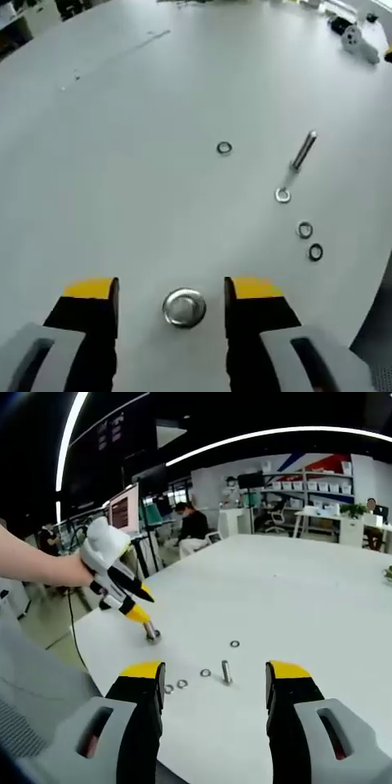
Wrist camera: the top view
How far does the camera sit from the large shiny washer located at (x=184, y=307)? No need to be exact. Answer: About 7 inches.
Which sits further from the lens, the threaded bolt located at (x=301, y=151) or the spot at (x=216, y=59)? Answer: The spot at (x=216, y=59).
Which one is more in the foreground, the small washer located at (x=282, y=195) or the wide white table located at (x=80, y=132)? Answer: The small washer.
